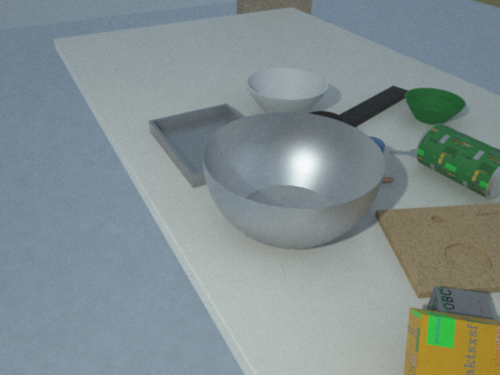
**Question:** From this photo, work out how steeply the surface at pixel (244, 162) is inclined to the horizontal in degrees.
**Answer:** 61

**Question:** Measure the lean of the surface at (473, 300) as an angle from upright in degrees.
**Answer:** 90

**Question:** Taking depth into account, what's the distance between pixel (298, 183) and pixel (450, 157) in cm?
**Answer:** 21.7

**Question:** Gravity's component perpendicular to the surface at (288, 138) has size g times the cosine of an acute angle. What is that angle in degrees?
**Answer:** 74

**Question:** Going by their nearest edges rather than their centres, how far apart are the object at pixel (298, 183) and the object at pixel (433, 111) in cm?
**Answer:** 24.9

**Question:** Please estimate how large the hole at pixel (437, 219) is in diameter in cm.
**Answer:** 1.4

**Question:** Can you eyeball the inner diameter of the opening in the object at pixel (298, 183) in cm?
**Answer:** 21.5

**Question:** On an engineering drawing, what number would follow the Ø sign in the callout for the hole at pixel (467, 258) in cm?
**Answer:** 5.2

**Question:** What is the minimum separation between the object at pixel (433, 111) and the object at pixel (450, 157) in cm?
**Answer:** 8.4

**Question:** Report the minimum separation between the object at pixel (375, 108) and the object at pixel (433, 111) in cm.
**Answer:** 3.1

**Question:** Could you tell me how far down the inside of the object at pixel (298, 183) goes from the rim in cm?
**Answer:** 9.5

